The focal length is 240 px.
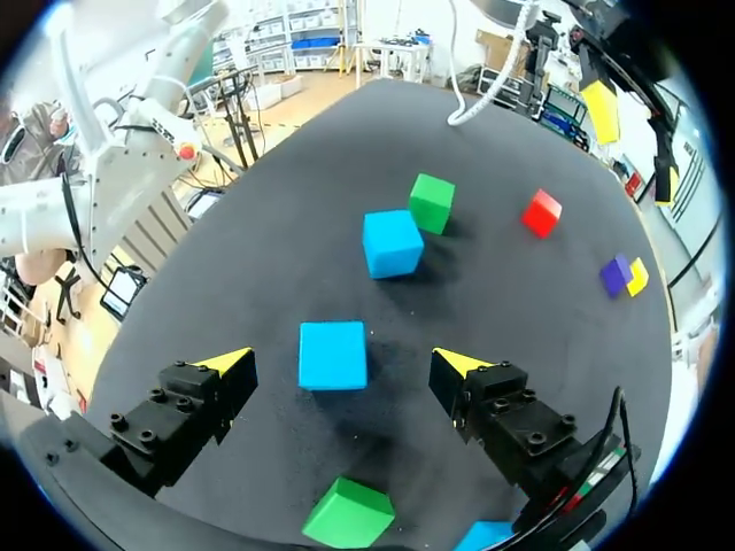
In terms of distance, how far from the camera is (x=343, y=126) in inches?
11.01

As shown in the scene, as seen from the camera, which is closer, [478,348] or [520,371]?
[520,371]

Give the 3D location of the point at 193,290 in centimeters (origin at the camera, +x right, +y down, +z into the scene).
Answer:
(-11.7, 1.8, 15.3)

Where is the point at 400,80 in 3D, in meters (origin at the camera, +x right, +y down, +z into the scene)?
(0.113, -0.431, 0.433)

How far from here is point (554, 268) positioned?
0.16 metres

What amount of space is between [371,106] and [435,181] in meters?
0.25

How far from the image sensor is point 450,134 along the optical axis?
27.4 centimetres

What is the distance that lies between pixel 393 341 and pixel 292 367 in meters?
0.06

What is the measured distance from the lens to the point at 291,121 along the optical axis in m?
1.99

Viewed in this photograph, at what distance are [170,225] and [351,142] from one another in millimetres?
413

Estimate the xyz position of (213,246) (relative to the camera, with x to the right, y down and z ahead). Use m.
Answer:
(-0.113, -0.017, 0.175)

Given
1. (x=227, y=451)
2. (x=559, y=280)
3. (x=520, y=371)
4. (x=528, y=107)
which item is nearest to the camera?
(x=520, y=371)

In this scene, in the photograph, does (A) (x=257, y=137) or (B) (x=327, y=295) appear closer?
(B) (x=327, y=295)

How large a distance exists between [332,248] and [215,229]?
0.11 meters

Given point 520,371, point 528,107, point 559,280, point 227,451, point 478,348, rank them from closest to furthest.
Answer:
point 520,371 → point 227,451 → point 478,348 → point 559,280 → point 528,107

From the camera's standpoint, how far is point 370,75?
2951 millimetres

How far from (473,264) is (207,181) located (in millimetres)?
1861

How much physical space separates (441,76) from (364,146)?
3.94 metres

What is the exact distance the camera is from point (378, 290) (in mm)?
153

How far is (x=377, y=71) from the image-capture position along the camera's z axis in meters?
2.91

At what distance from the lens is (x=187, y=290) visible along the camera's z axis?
0.15 m

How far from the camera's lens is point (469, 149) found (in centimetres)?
25.4

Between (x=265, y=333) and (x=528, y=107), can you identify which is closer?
(x=265, y=333)
